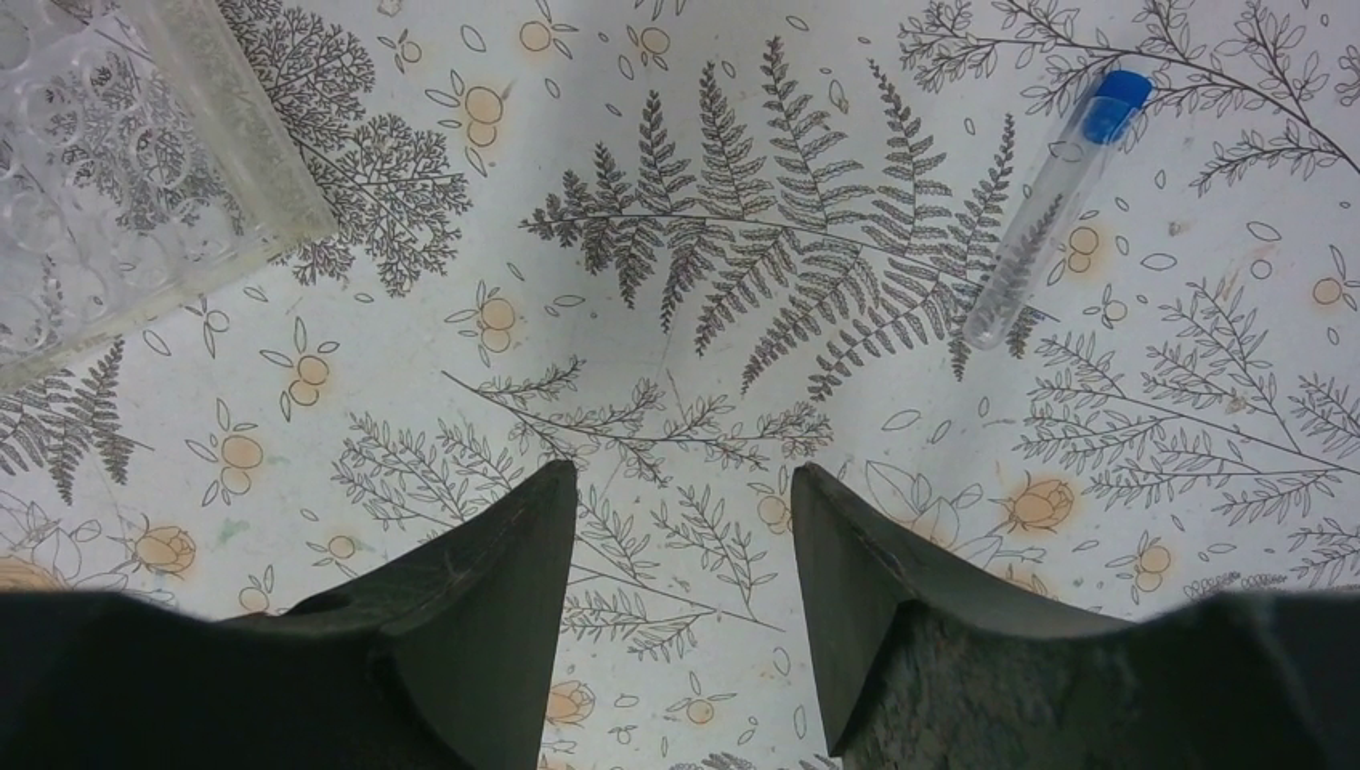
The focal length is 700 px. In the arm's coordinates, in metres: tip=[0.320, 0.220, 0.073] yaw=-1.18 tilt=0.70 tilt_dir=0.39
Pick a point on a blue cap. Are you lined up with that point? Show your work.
Blue cap: at (1126, 89)
Where the gripper would land if lowered vertically: (685, 412)
Offset right in the image ≈ 0.121 m
Offset up in the image ≈ 0.093 m
Image right, in the arm's axes = (cos(yaw), sin(yaw)) = (cos(-1.18), sin(-1.18)) = (0.381, -0.925)
Image up, in the arm's axes = (-sin(yaw), cos(yaw)) = (0.925, 0.381)
Move = offset right × image right + offset up × image up = 0.121 × (0.381, -0.925) + 0.093 × (0.925, 0.381) = (0.132, -0.076) m
Target = tip + move = (0.320, 0.220) + (0.132, -0.076) = (0.452, 0.144) m
Length of the move = √(0.132² + (-0.076)²) = 0.152 m
Lined up (within 0.02 m)? 0.152 ≥ 0.02, so no
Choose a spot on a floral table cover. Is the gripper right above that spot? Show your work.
Floral table cover: at (672, 196)
Where the gripper would land if lowered vertically: (685, 412)
Offset right in the image ≈ -0.003 m
Offset up in the image ≈ 0.065 m
Image right, in the arm's axes = (cos(yaw), sin(yaw)) = (cos(-1.18), sin(-1.18)) = (0.381, -0.925)
Image up, in the arm's axes = (-sin(yaw), cos(yaw)) = (0.925, 0.381)
Move = offset right × image right + offset up × image up = -0.003 × (0.381, -0.925) + 0.065 × (0.925, 0.381) = (0.059, 0.028) m
Target = tip + move = (0.320, 0.220) + (0.059, 0.028) = (0.379, 0.248) m
Length of the move = √(0.059² + 0.028²) = 0.065 m
Lined up (within 0.02 m)? 0.065 ≥ 0.02, so no
